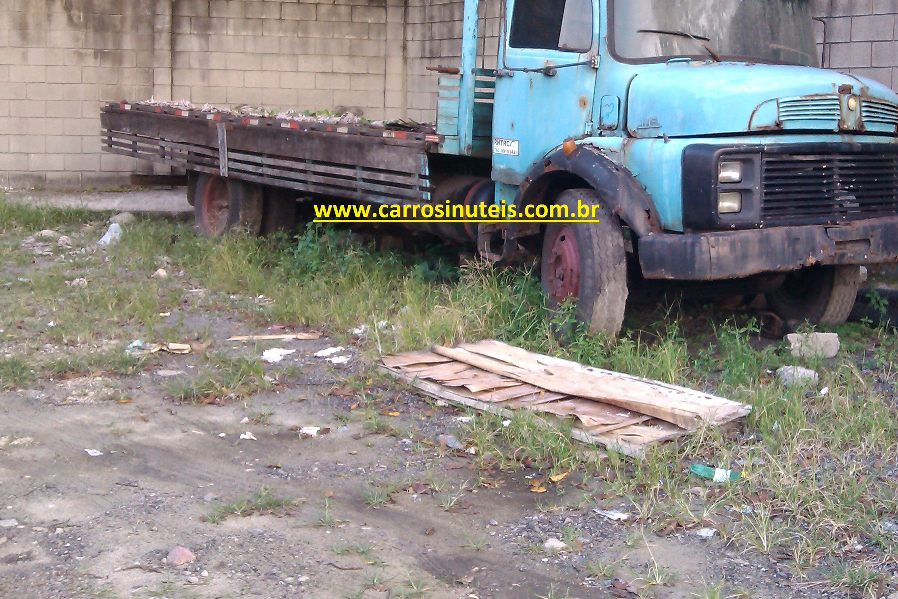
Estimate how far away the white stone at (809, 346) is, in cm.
623.0
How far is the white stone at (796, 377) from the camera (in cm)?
566.8
